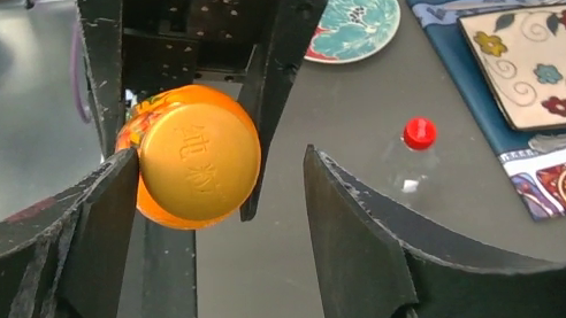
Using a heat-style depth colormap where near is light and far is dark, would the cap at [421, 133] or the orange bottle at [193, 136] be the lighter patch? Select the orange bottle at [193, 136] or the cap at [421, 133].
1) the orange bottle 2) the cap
1
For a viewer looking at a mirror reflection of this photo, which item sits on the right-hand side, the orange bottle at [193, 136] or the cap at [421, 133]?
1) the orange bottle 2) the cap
1
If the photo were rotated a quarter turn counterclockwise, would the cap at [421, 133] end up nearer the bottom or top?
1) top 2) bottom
1
